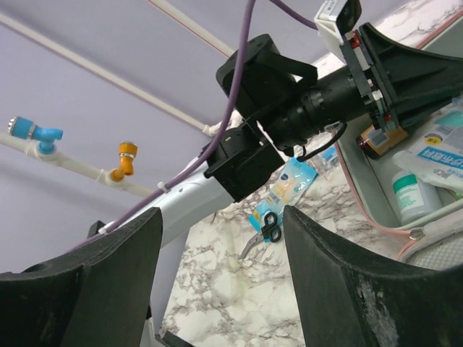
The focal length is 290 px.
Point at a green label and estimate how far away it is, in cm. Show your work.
Pixel: (410, 180)
Endpoints: (393, 187), (415, 178)
Size in the image = sqrt((415 - 393)^2 + (187 - 178)^2) = 24 px
Actual size: about 2.8 cm
Depth = focal length * actual size / size in the image = 290 * 2.8 / 24 = 33.8 cm
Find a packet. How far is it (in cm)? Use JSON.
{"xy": [296, 177], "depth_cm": 58.3}
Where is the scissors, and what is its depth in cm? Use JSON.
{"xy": [270, 231], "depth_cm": 57.3}
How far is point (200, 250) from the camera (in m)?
0.801
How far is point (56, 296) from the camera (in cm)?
6.0
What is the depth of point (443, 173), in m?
0.308
